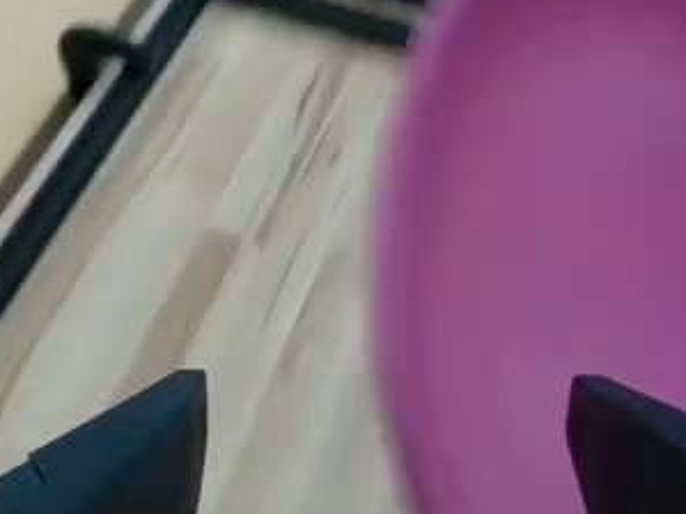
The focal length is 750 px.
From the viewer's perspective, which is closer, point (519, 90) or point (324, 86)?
point (519, 90)

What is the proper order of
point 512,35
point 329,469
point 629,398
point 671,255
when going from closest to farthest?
point 629,398 → point 512,35 → point 671,255 → point 329,469

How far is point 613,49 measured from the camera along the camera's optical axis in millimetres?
172

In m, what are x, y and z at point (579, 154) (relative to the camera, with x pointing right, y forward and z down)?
(0.051, 0.162, -0.022)

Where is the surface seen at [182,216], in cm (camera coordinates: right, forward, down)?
(-11.6, 53.2, -2.9)

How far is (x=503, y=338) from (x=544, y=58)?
0.061 metres

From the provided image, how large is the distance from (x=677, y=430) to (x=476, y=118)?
0.248 ft

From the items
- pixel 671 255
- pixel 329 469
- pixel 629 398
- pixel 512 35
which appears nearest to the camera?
pixel 629 398

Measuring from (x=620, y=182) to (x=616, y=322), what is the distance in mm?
32

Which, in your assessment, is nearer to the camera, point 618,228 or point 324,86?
point 618,228

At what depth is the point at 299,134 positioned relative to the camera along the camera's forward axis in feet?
1.886

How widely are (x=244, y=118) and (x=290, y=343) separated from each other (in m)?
0.194

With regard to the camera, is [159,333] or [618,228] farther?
[159,333]

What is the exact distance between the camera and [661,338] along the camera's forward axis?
168 mm

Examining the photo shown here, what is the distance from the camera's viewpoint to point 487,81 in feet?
0.478

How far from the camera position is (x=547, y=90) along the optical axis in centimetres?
15.8

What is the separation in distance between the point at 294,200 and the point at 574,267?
1.310ft

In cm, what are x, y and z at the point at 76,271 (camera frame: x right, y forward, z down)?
(-18.3, 50.6, 1.0)

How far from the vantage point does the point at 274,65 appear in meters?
0.609

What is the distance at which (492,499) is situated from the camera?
0.122m

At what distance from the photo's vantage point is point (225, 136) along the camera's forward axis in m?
0.570

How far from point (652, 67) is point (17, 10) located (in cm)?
61.7

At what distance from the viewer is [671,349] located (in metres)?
0.169
